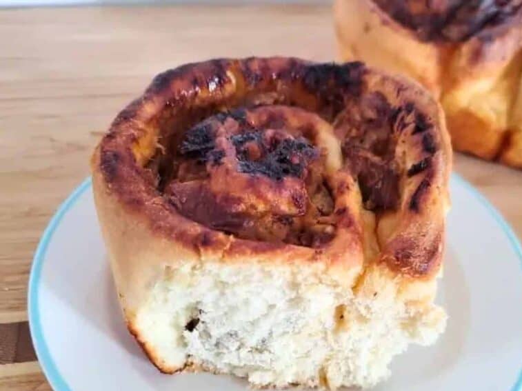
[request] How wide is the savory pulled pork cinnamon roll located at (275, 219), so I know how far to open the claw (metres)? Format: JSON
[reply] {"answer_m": 0.088}
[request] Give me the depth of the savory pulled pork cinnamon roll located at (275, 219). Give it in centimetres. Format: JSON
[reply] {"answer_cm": 31.2}
